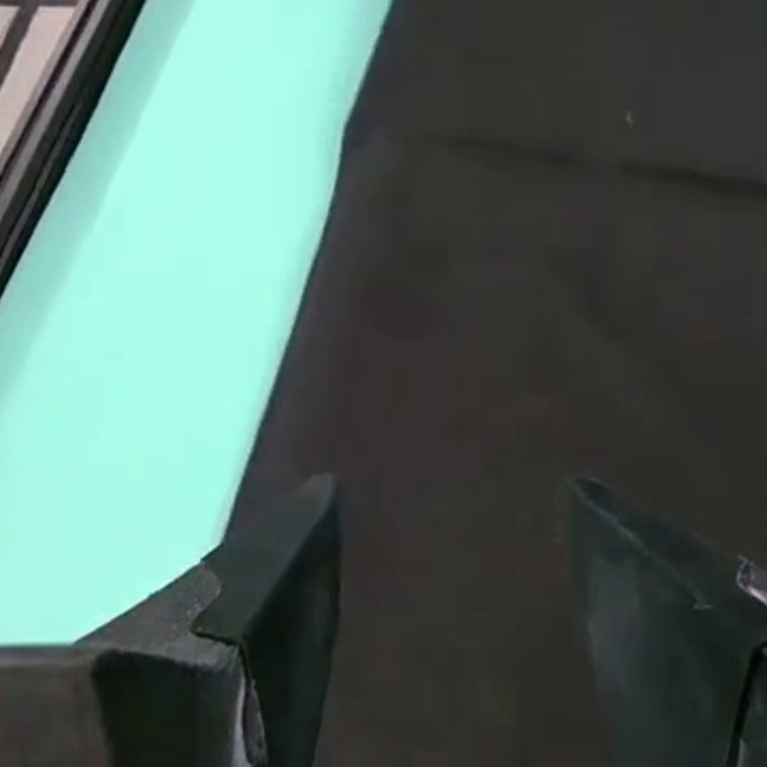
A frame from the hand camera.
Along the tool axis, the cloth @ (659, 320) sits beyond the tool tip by 14.3 cm.
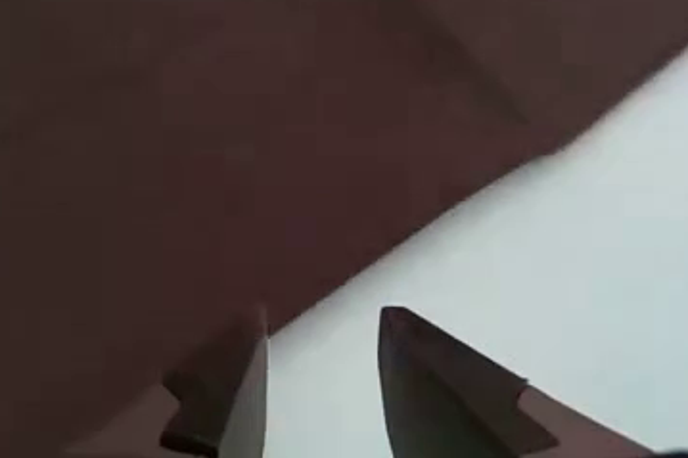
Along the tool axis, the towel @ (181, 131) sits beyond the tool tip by 13.7 cm.
